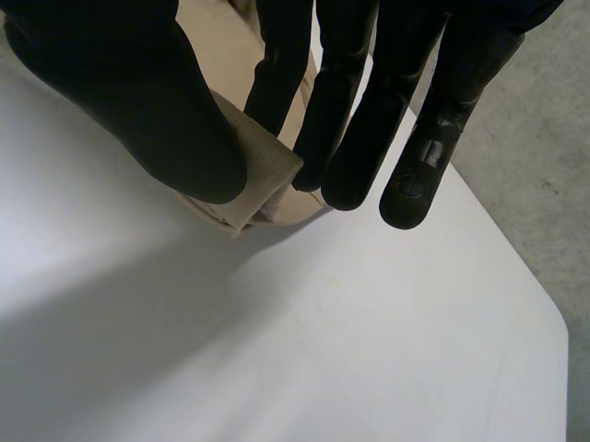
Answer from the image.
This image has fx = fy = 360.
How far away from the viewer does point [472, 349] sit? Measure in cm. Approximately 41 centimeters.
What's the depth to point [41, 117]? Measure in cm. Approximately 23 centimeters.
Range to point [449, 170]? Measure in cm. Approximately 67 centimeters.
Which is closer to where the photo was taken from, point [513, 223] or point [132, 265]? Point [132, 265].
